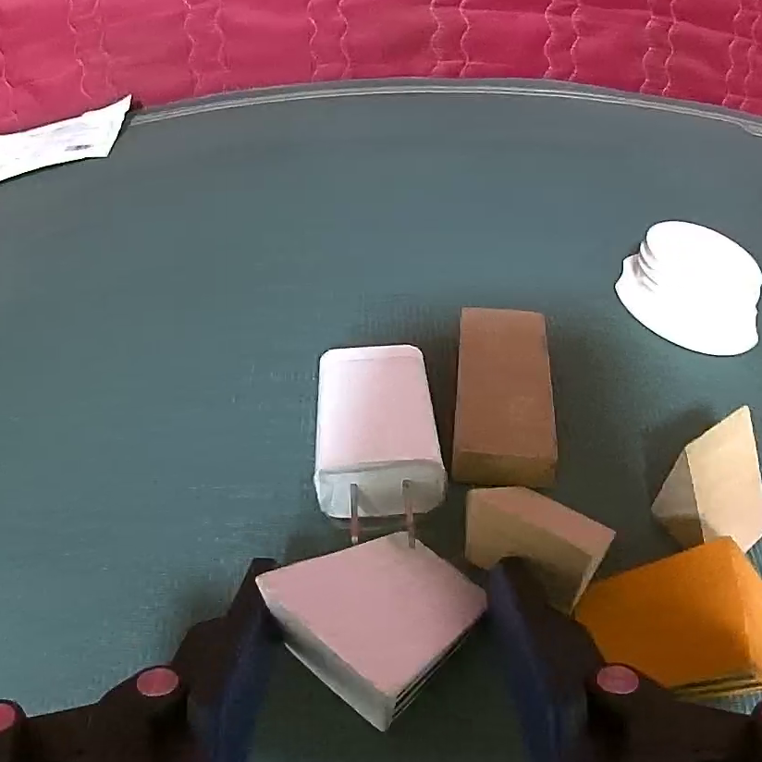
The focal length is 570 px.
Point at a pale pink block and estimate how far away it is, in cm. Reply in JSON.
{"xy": [375, 611], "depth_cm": 10.4}
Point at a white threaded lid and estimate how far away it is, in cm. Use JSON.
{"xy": [690, 292], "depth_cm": 18.1}
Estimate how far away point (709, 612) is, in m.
0.100
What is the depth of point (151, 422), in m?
0.167
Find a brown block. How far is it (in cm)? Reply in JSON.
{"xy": [502, 399], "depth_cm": 15.2}
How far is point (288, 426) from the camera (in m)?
0.165
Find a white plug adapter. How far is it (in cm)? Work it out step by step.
Pixel: (377, 436)
Edge pixels: (315, 435), (437, 429)
Span in pixels = √((437 − 315)² + (435 − 429)²) = 122 px
Physical span ≈ 2.9 cm
Distance from the camera = focal length × physical span ÷ span in pixels = 570 × 2.9 ÷ 122 = 13.5 cm
